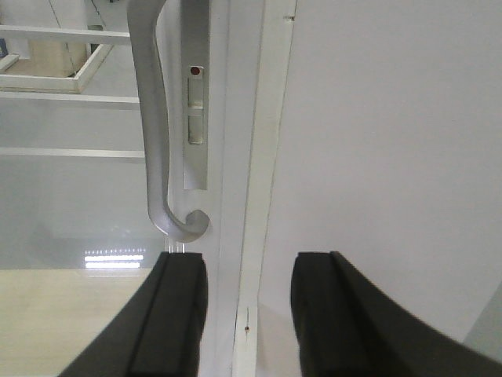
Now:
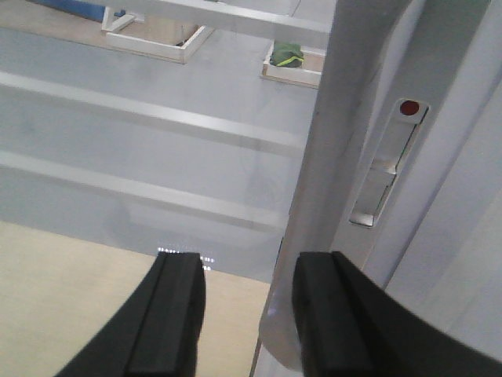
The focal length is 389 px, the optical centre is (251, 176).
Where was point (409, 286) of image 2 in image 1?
[230, 175]
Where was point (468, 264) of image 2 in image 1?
[249, 148]
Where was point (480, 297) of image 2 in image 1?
[263, 168]
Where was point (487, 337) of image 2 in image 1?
[279, 195]
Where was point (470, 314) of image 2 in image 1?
[263, 181]
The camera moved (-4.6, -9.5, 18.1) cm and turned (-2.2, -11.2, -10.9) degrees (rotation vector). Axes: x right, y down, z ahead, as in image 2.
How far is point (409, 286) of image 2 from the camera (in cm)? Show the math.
In image 1: (230, 175)
Lens distortion: small
With the camera's turn undone = (230, 175) rotated by (2.2, 11.2, 10.9) degrees = (308, 163)
Parallax in y = 163 - 286 = -123 px
Pixels from centre = 163 - 176 = -13 px
Depth = (focal length * move down - pixels from centre * move ahead) / parallax = (389 * (-9.5) - (-13) * 18.1) / (-123) = (-3695.5 - (-235.3)) / (-123) = -3460.2 / (-123) = 28.1 cm
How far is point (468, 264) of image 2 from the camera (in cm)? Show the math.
In image 1: (249, 148)
Lens distortion: small
With the camera's turn undone = (249, 148) rotated by (2.2, 11.2, 10.9) degrees = (333, 140)
Parallax in x = 333 - 468 = -135 px
Pixels from centre = 333 - 251 = 82 px
Depth = (focal length * move right - pixels from centre * move ahead) / parallax = (389 * (-4.6) - 82 * 18.1) / (-135) = (-1789.4 - 1484.2) / (-135) = -3273.6 / (-135) = 24.2 cm
